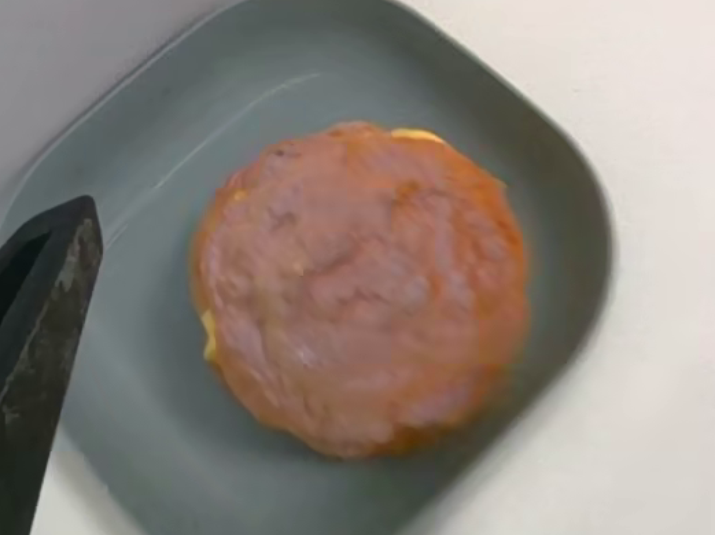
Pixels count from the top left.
teleop here, will the golden-brown cream puff fit between the pads at 5 centimetres open?
Answer:
no
Is the golden-brown cream puff or the grey-blue dish the nearer one? Reply in plain English.
Answer:
The golden-brown cream puff, it seems.
